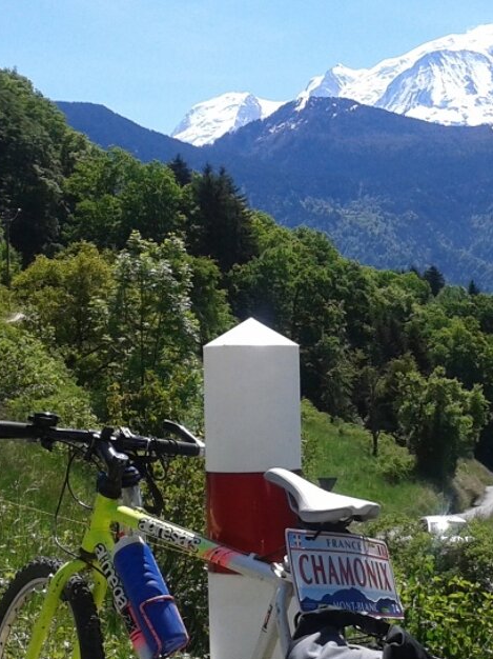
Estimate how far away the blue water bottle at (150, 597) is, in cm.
289.8
